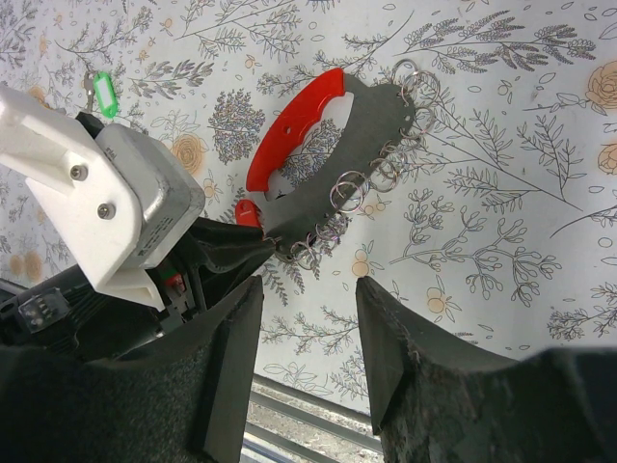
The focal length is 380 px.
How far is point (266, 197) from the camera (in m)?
0.313
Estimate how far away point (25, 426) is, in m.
0.032
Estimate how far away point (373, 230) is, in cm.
27.3
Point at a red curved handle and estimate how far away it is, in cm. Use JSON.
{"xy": [290, 127], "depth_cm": 29.4}
